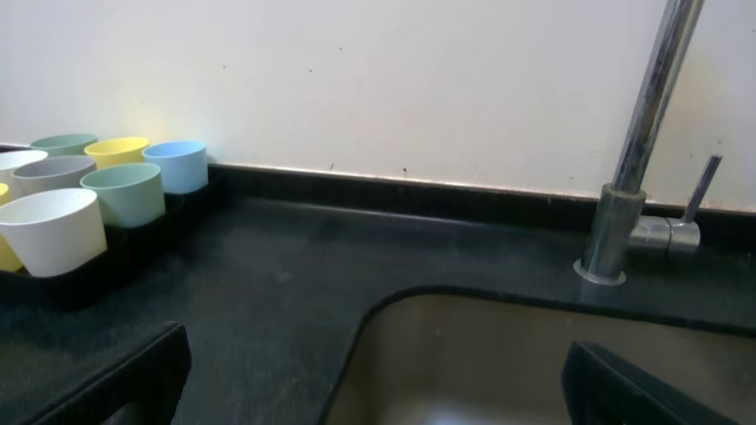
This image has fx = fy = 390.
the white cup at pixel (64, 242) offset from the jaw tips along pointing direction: 21.2 cm
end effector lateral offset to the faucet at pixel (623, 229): 22.3 cm to the right
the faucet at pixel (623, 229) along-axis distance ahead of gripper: 24.1 cm
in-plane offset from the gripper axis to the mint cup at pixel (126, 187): 26.0 cm to the left and 8.3 cm down
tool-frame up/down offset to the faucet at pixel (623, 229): 10.2 cm down
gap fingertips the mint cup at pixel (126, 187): 39.5 cm
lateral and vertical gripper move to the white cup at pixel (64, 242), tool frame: 27.9 cm to the left and 10.4 cm down
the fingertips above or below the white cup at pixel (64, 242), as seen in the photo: below
